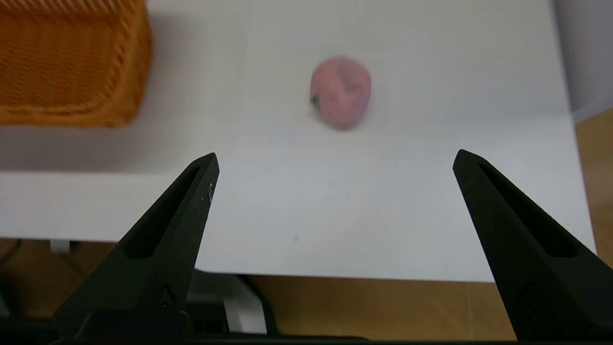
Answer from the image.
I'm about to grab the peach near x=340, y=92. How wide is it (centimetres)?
approximately 5.7 cm

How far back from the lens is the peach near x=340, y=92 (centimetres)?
approximately 27.6 cm

